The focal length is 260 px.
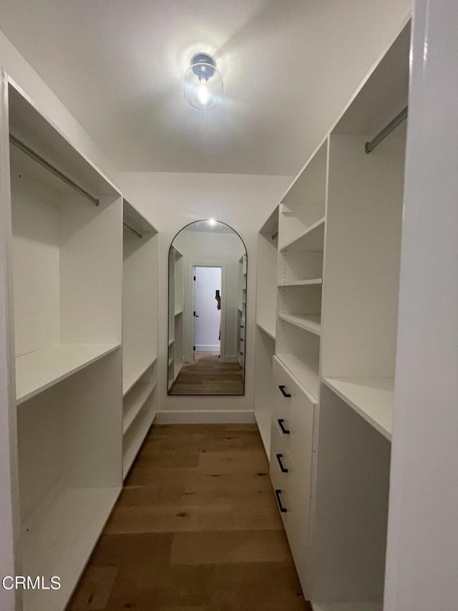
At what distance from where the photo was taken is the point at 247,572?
48.4 inches

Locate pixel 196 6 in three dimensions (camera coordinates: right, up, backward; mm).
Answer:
(-129, 1184, -1021)

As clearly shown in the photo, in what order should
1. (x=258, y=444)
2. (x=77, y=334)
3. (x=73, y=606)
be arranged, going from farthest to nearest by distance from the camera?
(x=258, y=444), (x=77, y=334), (x=73, y=606)

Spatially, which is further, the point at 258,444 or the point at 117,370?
the point at 258,444

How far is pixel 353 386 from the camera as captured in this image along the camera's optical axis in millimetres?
928

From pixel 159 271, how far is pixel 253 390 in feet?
5.06

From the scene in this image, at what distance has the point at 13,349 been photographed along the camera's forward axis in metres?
0.72

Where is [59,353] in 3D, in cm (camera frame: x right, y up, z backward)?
(-90, -25, -136)

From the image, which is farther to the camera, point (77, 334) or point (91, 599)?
point (77, 334)

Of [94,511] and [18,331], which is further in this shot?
[94,511]

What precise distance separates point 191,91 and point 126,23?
1.27ft

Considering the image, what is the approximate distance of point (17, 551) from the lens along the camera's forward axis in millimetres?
747

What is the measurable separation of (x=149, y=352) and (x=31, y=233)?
149 cm

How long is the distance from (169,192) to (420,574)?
9.11 feet

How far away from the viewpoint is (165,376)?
2633mm

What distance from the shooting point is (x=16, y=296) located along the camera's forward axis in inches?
49.6

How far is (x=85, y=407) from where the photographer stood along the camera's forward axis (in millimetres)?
1635

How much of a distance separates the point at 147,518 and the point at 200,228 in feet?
7.53

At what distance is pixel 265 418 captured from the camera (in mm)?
2529

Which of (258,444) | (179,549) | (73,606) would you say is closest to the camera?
(73,606)

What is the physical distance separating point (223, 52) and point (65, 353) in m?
1.69

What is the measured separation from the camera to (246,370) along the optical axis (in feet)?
8.75

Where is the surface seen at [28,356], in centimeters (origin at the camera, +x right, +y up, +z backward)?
(-101, -26, -130)
